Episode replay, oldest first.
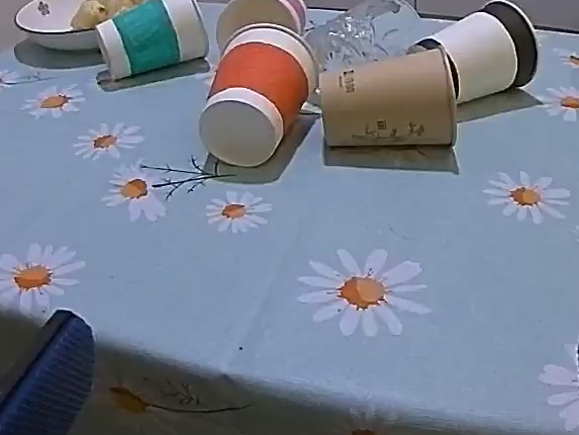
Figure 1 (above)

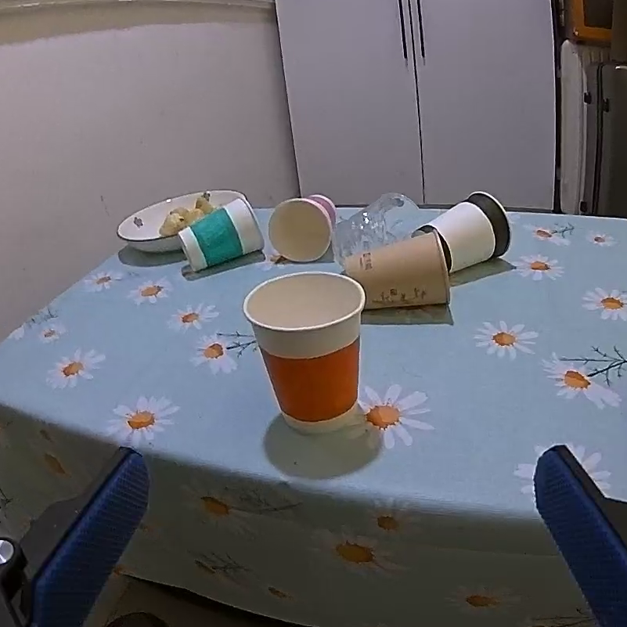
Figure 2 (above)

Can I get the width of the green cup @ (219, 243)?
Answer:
0.064 m.
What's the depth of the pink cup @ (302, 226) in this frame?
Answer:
0.547 m.
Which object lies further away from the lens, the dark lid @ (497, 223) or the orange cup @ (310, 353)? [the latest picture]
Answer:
The dark lid.
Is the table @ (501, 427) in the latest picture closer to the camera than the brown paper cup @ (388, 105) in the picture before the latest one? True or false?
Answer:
True.
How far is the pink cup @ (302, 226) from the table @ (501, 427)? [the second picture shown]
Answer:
0.339 m.
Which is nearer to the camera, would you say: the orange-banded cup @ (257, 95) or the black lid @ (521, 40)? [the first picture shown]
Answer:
The orange-banded cup.
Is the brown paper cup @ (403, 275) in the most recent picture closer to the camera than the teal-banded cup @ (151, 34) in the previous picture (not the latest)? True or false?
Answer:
True.
